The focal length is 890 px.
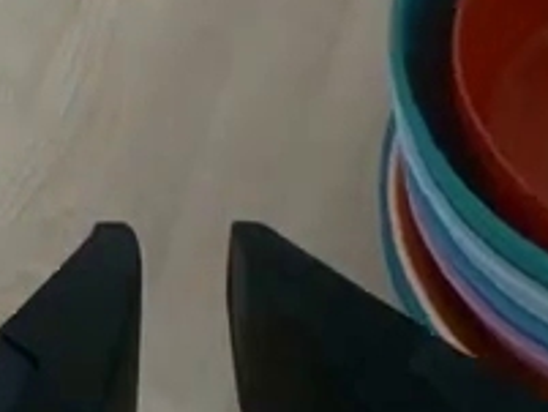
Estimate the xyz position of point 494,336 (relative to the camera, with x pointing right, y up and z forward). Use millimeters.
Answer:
(52, -31, 234)

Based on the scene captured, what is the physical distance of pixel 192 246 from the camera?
0.373 m

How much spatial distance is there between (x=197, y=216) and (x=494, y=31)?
168mm

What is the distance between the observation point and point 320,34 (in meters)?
0.400

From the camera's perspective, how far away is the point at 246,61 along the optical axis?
39.9cm

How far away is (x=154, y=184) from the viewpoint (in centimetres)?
38.5

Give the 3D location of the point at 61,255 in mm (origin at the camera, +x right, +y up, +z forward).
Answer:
(-93, -22, 378)

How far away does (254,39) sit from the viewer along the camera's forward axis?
1.321 feet

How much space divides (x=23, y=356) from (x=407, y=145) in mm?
162

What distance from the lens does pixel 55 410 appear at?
2.46 inches

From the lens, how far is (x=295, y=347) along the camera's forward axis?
0.084m

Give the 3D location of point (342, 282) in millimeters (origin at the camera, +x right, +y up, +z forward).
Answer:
(6, -8, 94)

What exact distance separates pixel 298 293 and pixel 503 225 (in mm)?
130

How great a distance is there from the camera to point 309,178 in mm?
377

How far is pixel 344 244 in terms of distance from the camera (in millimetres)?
367

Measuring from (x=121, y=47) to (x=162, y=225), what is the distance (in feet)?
0.303
